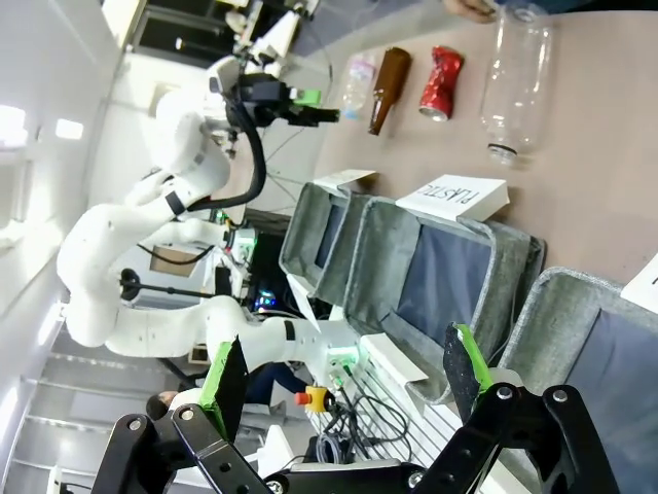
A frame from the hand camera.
[request] What distance separates the point at (445,165) from the camera (centimetres)? Round it. Digits only.
[reply] 59
[request] Less than 16 cm from the camera: is that where the point at (649,185) is?
[reply] nope
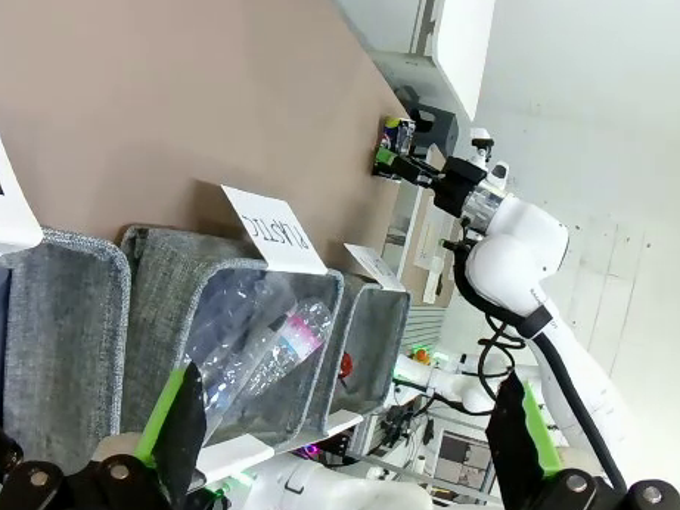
[request] What distance separates the point at (230,297) from the camera (centimetres)? Round it. Digits only.
[reply] 60
[request] Less than 6 cm from the camera: is that where the point at (142,472) is?
[reply] nope
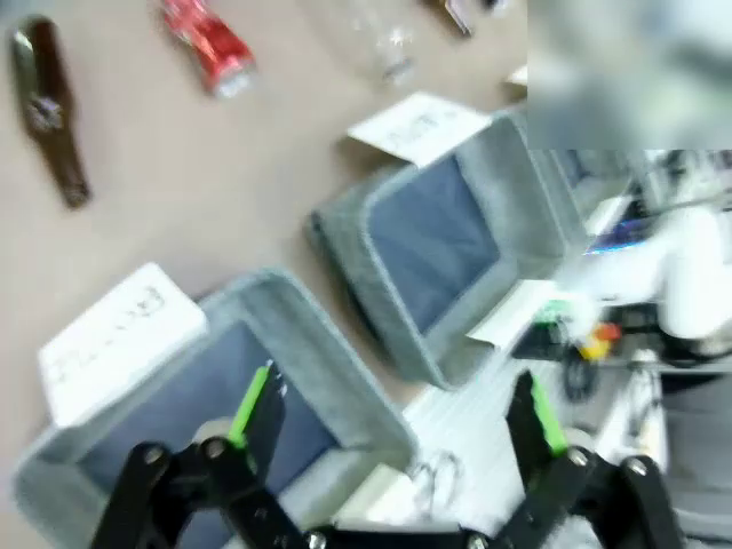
[request] What distance separates the point at (262,127) from the camera (centimetres)? Round it. Digits only.
[reply] 40
[request] Less than 30 cm from the camera: is that where the point at (342,48) is?
[reply] nope
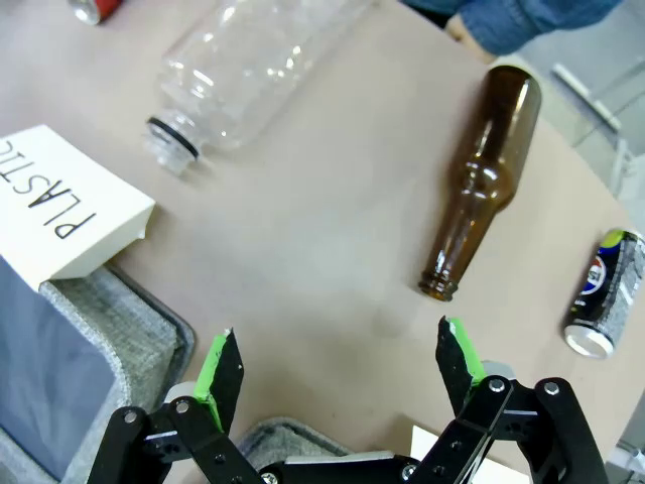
[request] What distance separates the point at (182,256) from the camera (centimetres)? Round it. Digits only.
[reply] 25
[request] Less than 70 cm from the camera: is that where the point at (569,233) is?
[reply] yep
